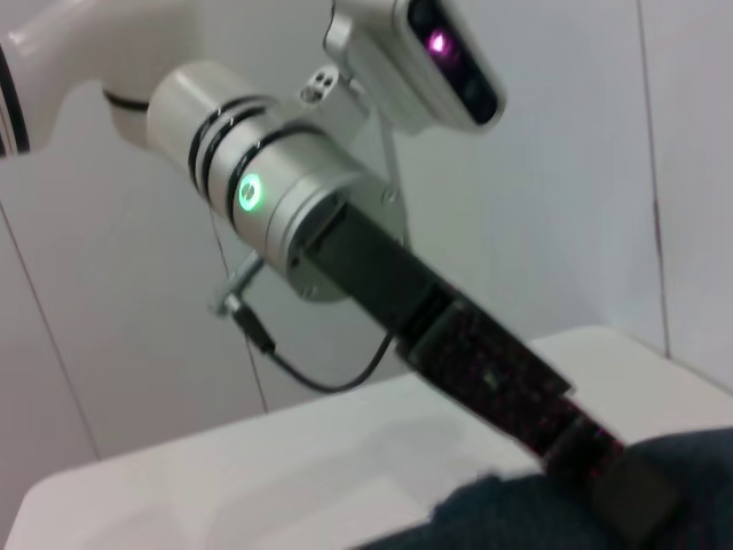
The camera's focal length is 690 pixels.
Nearer to camera: point <351, 257>, or point <716, 132>? Answer: Point <351, 257> is closest.
How far back from the lens is point <197, 227>? Answer: Depth: 1411 mm.
How far off is point <197, 227> from point <546, 256>? Answer: It's about 829 mm.
Say which is more distant from the camera: point <690, 159> or point <546, 256>. Answer: Point <546, 256>, it's more distant.
please estimate depth for point <286, 21> Answer: Somewhere near 1355 mm.
Work out how far point <230, 429> is from the camera's viewpoint. Answer: The camera is 638 mm from point <230, 429>.
